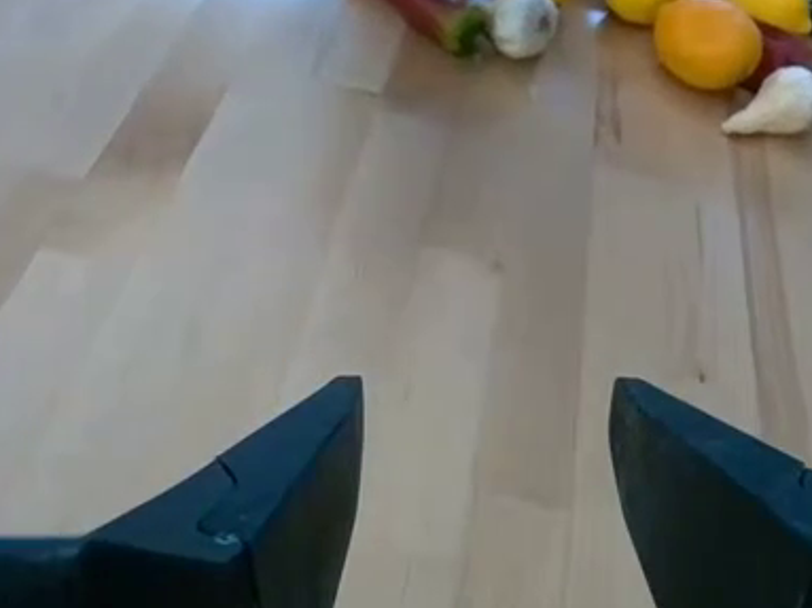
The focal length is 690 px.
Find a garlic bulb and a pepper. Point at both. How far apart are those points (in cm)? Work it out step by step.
Garlic bulb: at (524, 7), depth ≈ 45.1 cm
Pepper: at (439, 13), depth ≈ 46.1 cm
Gap across the image ≈ 5.6 cm
Depth gap = 46.1 − 45.1 = 1.0 cm
Distance = √(gap across the image² + depth gap²) = √(5.6² + 1.0²) = 5.7 cm
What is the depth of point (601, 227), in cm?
40.4
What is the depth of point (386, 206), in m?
0.392
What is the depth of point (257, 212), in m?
0.378
